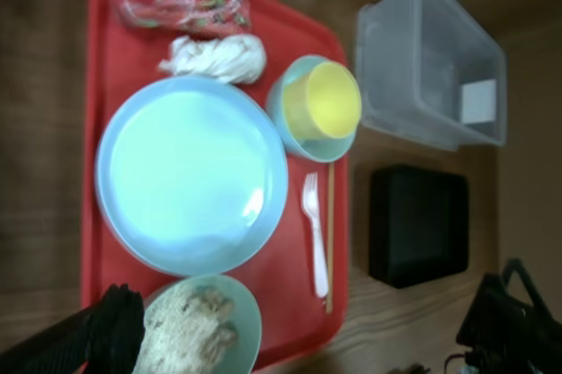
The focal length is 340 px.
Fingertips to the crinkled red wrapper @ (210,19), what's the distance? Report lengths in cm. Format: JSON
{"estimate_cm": 32.2}
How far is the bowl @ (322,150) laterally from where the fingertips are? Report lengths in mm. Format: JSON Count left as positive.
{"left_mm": -14}
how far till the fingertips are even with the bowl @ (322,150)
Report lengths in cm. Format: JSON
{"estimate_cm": 29.4}
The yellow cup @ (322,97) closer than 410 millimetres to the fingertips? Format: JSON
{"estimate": true}
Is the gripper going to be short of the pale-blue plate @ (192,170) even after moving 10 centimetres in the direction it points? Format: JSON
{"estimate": true}
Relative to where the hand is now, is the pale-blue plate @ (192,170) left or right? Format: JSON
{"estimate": "left"}
